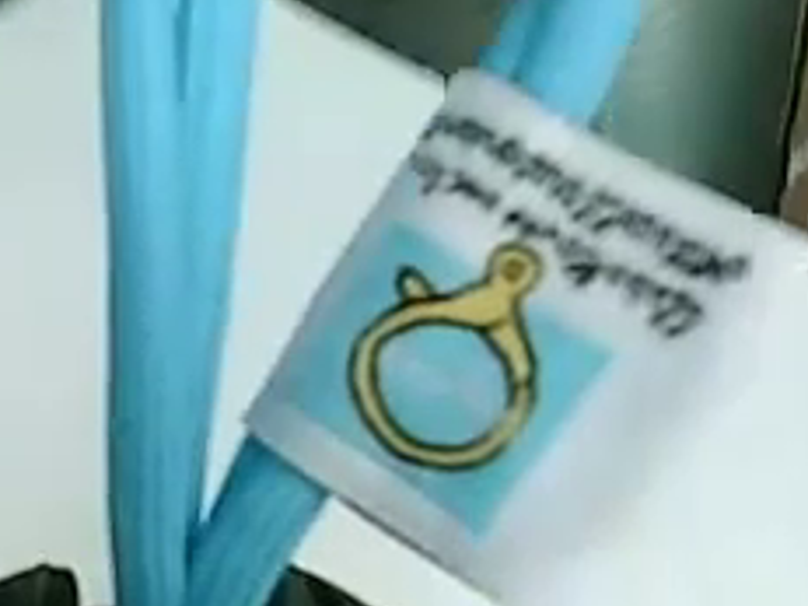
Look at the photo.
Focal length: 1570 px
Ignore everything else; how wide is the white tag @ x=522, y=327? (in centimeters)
2.8 centimeters

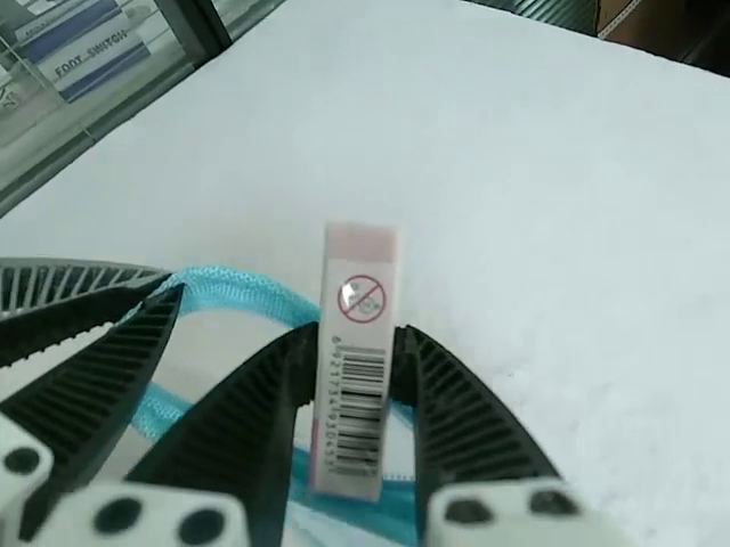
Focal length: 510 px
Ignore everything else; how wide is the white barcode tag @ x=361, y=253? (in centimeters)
1.8 centimeters

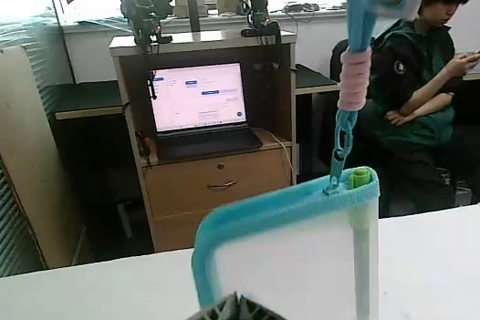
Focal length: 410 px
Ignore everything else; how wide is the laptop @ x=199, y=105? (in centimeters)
32.2 centimeters

